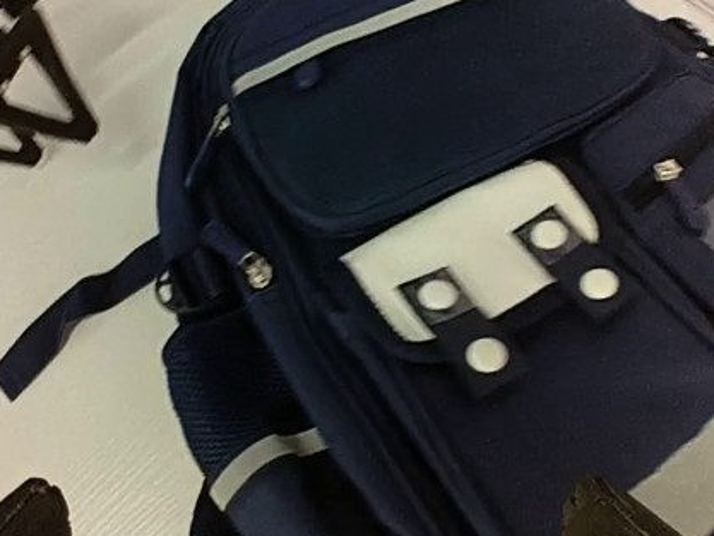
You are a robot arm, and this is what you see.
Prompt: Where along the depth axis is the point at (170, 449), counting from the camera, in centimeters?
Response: Roughly 29.2 cm

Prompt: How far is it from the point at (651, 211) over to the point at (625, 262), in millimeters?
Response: Roughly 32 mm

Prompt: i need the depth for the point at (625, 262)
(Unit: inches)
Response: Roughly 9.5 in

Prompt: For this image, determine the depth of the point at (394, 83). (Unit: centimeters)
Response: Roughly 28.8 cm

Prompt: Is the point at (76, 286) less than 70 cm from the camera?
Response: Yes

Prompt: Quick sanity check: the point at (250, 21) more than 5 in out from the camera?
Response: Yes

